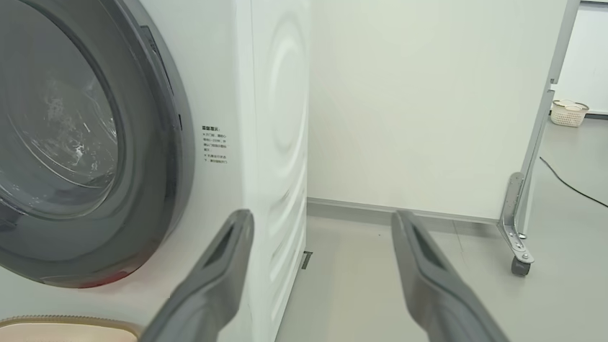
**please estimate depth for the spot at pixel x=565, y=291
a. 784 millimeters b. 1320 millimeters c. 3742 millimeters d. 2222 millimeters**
a. 784 millimeters

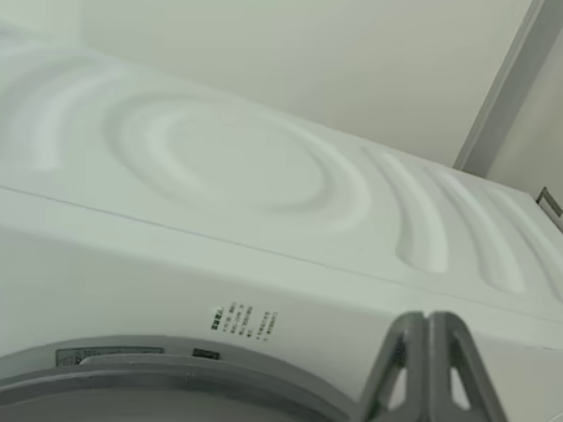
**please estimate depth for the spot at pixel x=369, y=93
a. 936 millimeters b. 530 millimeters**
a. 936 millimeters

